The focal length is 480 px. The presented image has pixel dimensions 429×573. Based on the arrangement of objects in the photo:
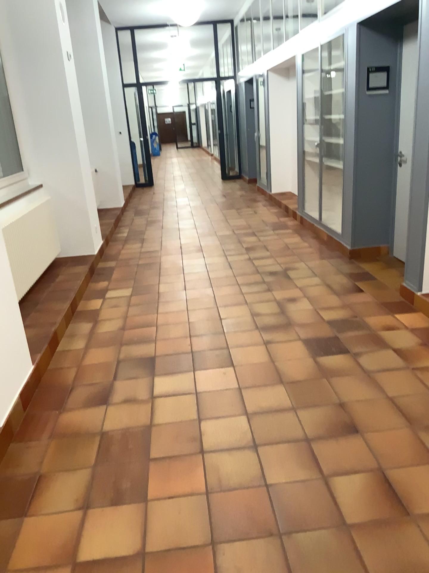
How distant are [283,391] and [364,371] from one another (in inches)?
20.1

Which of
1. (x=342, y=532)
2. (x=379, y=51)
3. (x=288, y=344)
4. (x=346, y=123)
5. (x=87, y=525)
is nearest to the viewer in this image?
(x=342, y=532)

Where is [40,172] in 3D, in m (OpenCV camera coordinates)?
(-1.75, -1.09, 4.81)

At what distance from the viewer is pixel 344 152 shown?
4.76m

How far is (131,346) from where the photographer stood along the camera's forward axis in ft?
10.9

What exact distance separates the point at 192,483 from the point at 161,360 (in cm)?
115

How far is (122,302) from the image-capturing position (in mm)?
4176

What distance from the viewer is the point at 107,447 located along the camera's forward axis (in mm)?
2293

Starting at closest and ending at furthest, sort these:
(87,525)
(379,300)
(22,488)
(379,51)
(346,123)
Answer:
(87,525) < (22,488) < (379,300) < (379,51) < (346,123)

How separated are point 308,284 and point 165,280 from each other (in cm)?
138

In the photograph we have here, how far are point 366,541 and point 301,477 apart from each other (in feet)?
1.24

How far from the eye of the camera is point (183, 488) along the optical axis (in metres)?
2.01

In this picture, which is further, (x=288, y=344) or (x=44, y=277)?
(x=44, y=277)

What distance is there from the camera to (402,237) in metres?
4.51

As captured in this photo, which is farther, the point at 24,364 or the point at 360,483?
the point at 24,364

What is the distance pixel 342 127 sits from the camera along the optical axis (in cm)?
482

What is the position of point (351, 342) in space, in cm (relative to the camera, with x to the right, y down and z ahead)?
(90, 41, 314)

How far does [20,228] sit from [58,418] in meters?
1.92

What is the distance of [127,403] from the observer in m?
2.65

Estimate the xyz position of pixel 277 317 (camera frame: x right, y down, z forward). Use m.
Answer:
(0.48, 0.29, 3.62)

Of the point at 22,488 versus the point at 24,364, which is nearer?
the point at 22,488

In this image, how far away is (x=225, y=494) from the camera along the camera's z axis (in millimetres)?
1955

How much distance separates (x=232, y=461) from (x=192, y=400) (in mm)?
544
